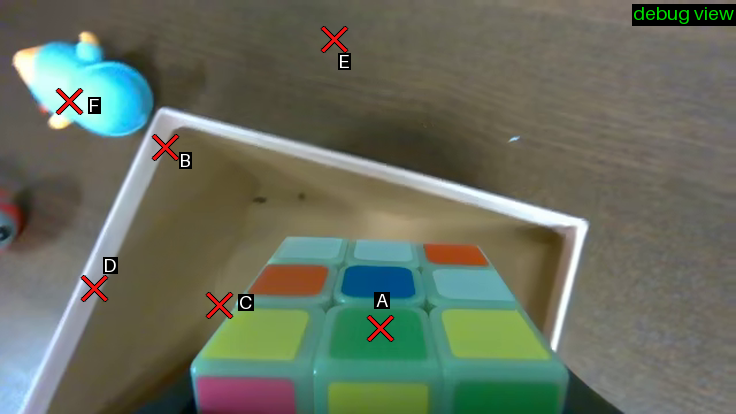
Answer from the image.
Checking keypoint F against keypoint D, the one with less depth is keypoint D.
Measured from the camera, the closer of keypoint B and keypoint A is keypoint A.
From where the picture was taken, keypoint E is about 29.4 cm away.
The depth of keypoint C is 25.7 cm.
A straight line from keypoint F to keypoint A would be 32.9 cm long.
